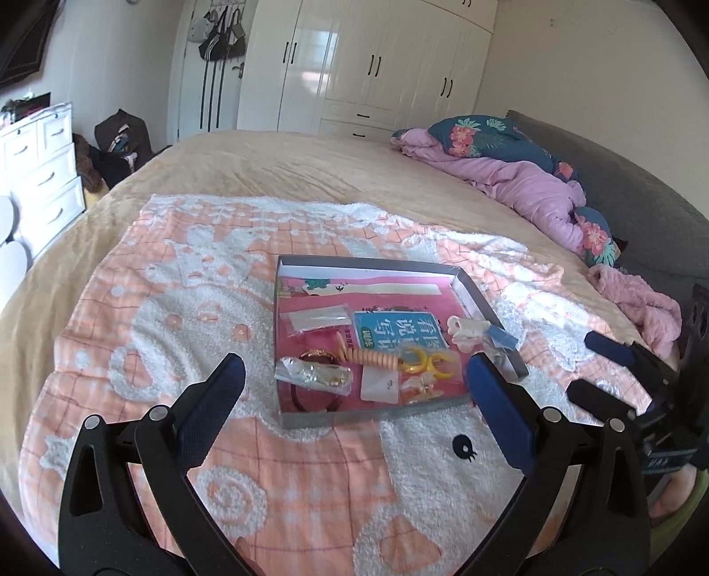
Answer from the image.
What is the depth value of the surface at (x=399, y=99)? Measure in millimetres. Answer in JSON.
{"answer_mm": 2218}
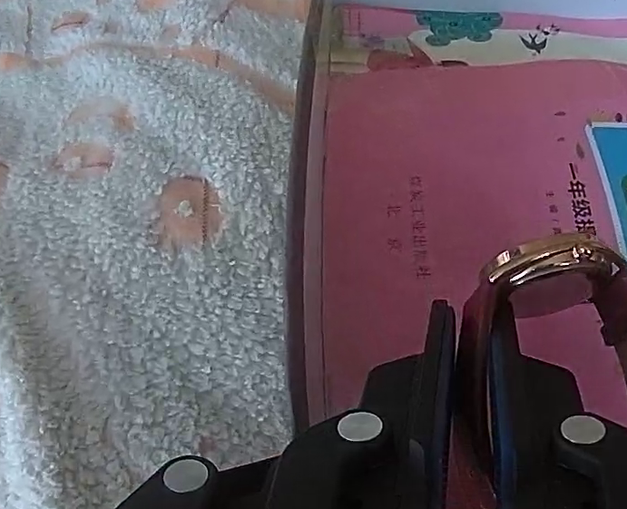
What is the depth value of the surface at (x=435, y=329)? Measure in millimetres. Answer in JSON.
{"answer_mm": 106}
